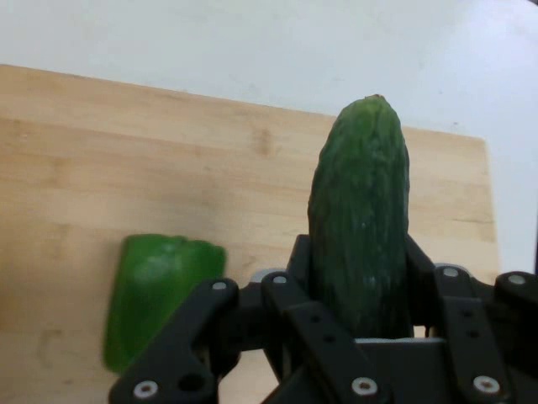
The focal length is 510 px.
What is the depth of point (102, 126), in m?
0.359
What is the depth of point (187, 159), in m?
0.363
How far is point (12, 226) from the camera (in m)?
0.319
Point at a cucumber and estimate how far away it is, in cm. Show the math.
Pixel: (359, 195)
Edge pixels: (309, 218), (407, 216)
Apparent size = √((407 − 309)² + (218 − 216)²) = 98 px
Actual size ≈ 3.2 cm
Depth = focal length × actual size ÷ apparent size = 510 × 3.2 ÷ 98 = 16.7 cm
